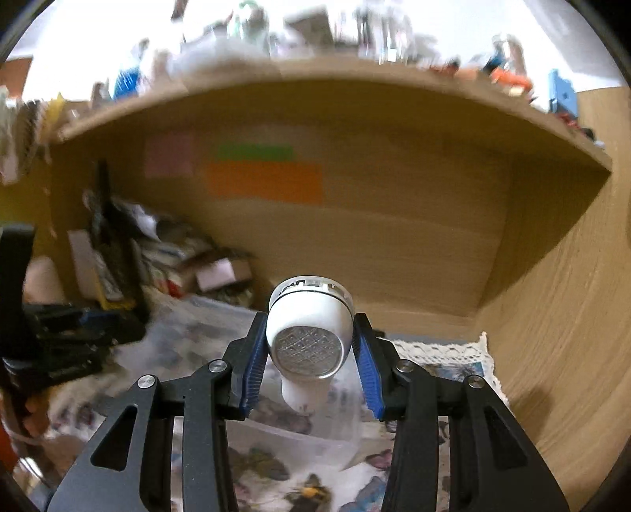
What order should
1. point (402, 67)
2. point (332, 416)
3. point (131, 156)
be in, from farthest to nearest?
point (131, 156), point (332, 416), point (402, 67)

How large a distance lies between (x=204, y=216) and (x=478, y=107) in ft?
1.45

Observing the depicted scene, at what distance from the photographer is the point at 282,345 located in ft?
0.34

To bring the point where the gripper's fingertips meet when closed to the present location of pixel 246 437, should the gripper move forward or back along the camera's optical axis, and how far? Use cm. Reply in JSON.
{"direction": "forward", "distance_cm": 7.8}

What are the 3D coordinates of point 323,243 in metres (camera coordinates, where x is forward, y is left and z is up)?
(0.394, -0.023, 0.029)

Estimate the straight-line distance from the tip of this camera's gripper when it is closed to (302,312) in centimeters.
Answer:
3.3

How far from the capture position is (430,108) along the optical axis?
6.66 inches

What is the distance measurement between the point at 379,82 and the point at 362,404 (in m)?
0.33

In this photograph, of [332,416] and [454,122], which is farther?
[332,416]

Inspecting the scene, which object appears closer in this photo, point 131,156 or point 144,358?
point 144,358

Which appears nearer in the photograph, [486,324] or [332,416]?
[332,416]

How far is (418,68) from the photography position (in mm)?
103

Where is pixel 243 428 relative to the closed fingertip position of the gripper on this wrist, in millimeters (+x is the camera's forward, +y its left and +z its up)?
(88, 74, -150)

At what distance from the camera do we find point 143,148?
393 millimetres

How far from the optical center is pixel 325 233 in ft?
1.27

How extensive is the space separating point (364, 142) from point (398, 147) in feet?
0.16

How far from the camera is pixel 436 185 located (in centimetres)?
31.6

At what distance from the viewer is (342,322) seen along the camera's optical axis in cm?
10.2

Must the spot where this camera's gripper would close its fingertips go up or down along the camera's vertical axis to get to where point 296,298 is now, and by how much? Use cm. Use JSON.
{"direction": "up", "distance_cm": 2.0}

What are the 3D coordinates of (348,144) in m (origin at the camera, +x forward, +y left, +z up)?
(0.324, -0.058, 0.171)

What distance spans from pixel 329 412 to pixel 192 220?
0.41 m

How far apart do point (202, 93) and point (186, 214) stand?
12.29 inches

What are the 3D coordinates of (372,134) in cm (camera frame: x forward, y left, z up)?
(31.1, -9.1, 18.3)

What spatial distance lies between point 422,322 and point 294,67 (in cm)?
43.0

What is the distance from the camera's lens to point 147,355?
28.6 centimetres

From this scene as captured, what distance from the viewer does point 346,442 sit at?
20.9 centimetres

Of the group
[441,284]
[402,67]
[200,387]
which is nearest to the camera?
[200,387]
